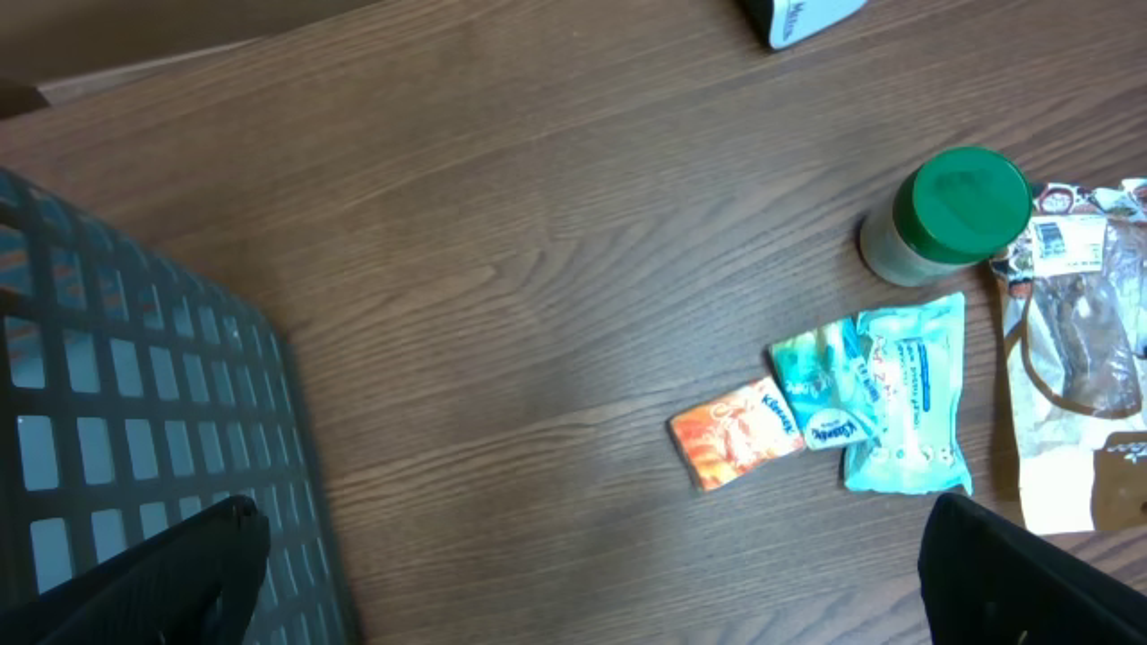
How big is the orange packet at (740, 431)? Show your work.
Actual span ~ 7.3 cm
Edges: (685, 457), (790, 410)
Span in the image = sqrt((790 - 685)**2 + (457 - 410)**2) = 115 px
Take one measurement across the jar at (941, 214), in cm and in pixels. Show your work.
Actual span ~ 6.3 cm
Edges: (913, 173), (975, 263)
Span in the image = sqrt((975 - 913)**2 + (263 - 173)**2) = 109 px
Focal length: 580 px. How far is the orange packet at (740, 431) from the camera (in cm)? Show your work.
Distance = focal length * actual span / span in the image = 580 * 7.3 / 115 = 36.8 cm
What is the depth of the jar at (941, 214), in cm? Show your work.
Distance = focal length * actual span / span in the image = 580 * 6.3 / 109 = 33.5 cm
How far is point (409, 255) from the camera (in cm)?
44.8
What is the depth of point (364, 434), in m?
0.427
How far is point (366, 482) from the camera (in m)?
0.421
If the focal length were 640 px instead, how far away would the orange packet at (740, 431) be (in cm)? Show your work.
Distance = focal length * actual span / span in the image = 640 * 7.3 / 115 = 40.6 cm
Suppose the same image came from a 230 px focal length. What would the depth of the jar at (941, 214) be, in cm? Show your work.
Distance = focal length * actual span / span in the image = 230 * 6.3 / 109 = 13.3 cm
